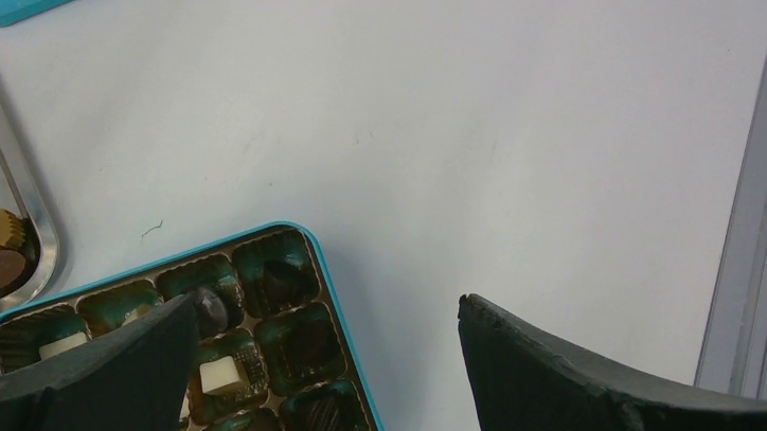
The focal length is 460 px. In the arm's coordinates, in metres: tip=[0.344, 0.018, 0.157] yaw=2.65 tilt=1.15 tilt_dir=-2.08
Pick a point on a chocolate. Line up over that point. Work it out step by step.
Chocolate: at (309, 344)
Where the gripper would land: (321, 332)
Gap right in the picture: about -0.007 m
Gap up in the picture: about -0.007 m
Picture right, in the arm's axes = (cos(yaw), sin(yaw)) = (cos(2.65), sin(2.65)) = (-0.882, 0.472)
Picture up, in the arm's axes = (-sin(yaw), cos(yaw)) = (-0.472, -0.882)
Move = gap right * picture right + gap up * picture up = -0.007 * (-0.882, 0.472) + (-0.007) * (-0.472, -0.882) = (0.009, 0.003) m
Target = tip + move = (0.344, 0.018) + (0.009, 0.003) = (0.353, 0.021) m
Length of the move = sqrt(0.009^2 + 0.003^2) = 0.009 m
Lined up already (within 0.02 m)? 0.009 < 0.02, so yes
